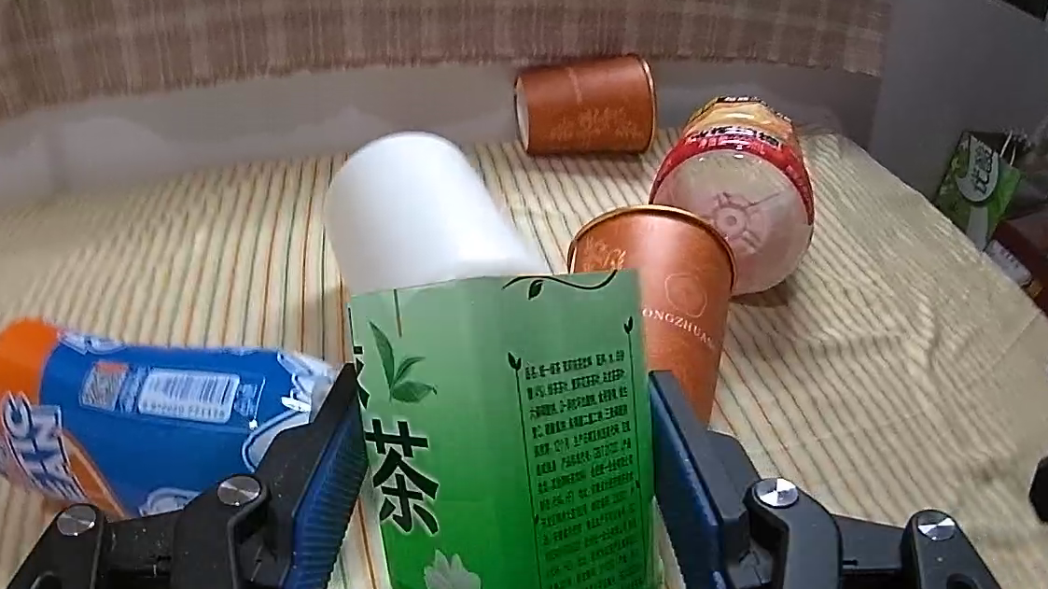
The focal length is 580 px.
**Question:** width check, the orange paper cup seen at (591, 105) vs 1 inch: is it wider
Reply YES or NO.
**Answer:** YES

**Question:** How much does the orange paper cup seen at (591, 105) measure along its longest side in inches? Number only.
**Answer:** 3.6

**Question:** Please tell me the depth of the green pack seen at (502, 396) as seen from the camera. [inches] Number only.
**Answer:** 3.4

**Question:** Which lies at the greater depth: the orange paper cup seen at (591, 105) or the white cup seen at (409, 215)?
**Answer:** orange paper cup

